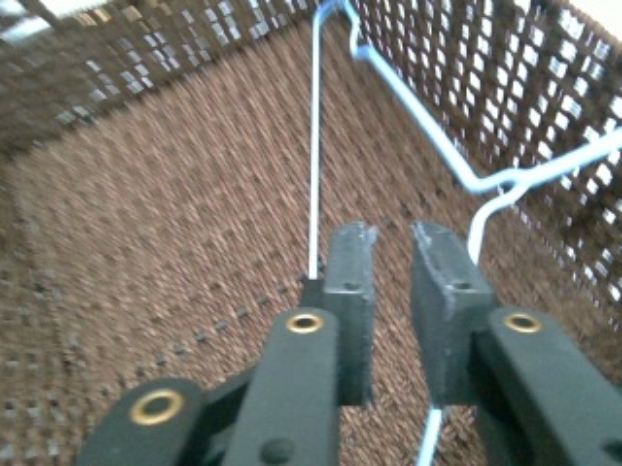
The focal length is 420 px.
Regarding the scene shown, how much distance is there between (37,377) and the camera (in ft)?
0.701

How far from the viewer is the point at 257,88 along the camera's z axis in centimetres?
30.0

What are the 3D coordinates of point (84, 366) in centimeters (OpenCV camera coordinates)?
(-12.1, 7.1, 23.6)

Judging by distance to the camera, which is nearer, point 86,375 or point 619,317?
point 619,317

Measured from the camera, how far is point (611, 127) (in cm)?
14.6

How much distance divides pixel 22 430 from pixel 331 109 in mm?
235

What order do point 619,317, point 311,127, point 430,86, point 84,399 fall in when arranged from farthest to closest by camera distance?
point 311,127
point 430,86
point 84,399
point 619,317

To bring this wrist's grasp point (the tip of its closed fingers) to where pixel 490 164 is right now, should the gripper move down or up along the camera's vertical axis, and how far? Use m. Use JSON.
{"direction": "up", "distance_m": 0.047}

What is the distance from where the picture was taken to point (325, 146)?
270 millimetres

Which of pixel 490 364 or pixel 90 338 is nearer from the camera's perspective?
pixel 490 364

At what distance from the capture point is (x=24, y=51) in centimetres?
25.9

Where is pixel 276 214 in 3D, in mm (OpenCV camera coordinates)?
(-20, -11, 255)

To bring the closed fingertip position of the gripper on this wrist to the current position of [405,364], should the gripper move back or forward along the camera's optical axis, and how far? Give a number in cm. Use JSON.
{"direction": "forward", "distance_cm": 9.8}

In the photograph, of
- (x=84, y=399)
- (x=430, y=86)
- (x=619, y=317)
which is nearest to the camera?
(x=619, y=317)

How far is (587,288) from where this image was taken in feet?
0.673

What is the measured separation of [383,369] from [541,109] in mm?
143

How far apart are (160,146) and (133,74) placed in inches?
2.20

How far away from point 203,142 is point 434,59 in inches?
6.10

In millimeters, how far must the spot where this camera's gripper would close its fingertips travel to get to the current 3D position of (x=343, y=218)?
136

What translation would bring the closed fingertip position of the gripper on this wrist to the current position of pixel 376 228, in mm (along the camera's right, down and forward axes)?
(19, -10, 130)

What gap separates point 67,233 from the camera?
0.271 m

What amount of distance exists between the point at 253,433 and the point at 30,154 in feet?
1.054

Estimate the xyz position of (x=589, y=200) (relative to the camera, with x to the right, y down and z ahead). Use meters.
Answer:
(0.122, -0.014, 0.174)

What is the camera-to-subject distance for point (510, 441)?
0.061 metres

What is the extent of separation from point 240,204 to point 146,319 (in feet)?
0.273

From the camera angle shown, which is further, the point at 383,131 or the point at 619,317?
the point at 383,131

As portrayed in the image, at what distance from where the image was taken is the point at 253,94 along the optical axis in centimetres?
29.8
